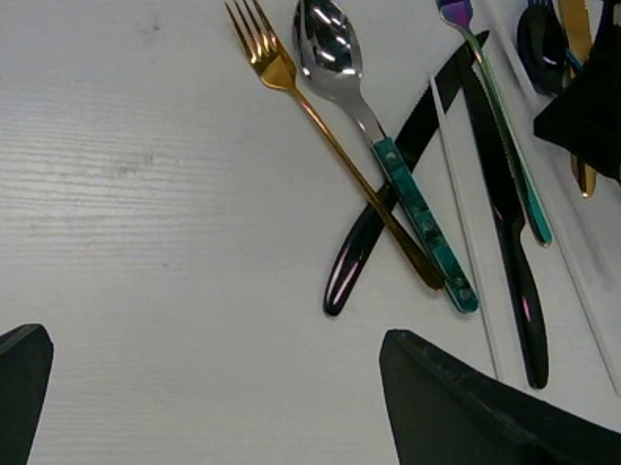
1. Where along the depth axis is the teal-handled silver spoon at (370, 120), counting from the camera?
38 cm
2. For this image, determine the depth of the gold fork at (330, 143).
38 cm
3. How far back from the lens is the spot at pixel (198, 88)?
37 cm
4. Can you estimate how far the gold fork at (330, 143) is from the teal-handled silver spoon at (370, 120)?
3 cm
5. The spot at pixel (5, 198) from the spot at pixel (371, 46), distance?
24 cm
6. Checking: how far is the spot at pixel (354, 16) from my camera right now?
40 cm
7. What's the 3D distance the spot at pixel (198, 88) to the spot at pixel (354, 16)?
11 cm
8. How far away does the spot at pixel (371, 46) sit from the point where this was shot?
40 cm
